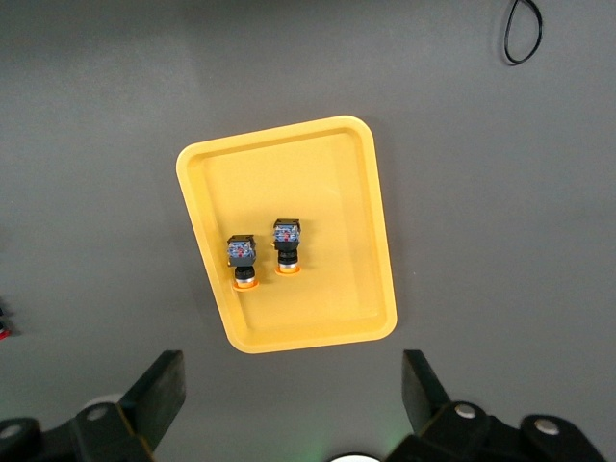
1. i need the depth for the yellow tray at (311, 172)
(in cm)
51.6 cm
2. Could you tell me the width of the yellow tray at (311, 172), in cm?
26.0 cm
